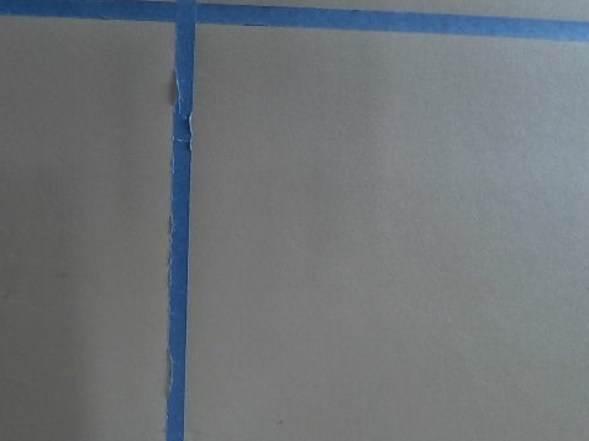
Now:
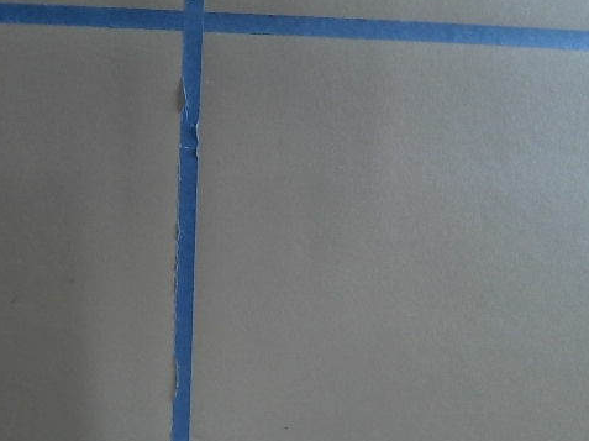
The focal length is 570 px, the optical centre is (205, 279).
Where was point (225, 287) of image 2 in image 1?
[219, 280]
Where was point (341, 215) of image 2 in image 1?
[335, 208]
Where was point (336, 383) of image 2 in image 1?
[331, 377]
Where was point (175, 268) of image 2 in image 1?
[169, 262]
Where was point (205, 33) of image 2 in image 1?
[198, 25]
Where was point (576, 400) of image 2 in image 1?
[571, 393]
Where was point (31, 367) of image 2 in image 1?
[24, 362]
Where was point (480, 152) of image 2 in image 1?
[476, 144]
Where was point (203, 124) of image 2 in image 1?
[196, 116]
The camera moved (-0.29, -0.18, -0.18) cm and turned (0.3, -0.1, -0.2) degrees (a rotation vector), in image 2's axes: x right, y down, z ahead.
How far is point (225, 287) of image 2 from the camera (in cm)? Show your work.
Match in image 1: (219, 280)
Lens distortion: small
Without the rotation = (219, 280) rotated by (-0.3, 0.1, 0.2) degrees = (220, 283)
Parallax in x = 220 − 225 = -5 px, too small to triangulate
Depth by eye ≈ 32.8 cm
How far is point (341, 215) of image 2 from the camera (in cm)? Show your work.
Match in image 1: (335, 208)
Lens distortion: small
Without the rotation = (335, 208) rotated by (-0.3, 0.1, 0.2) degrees = (336, 211)
Parallax in x = 336 − 341 = -5 px, too small to triangulate
Depth by eye ≈ 32.8 cm
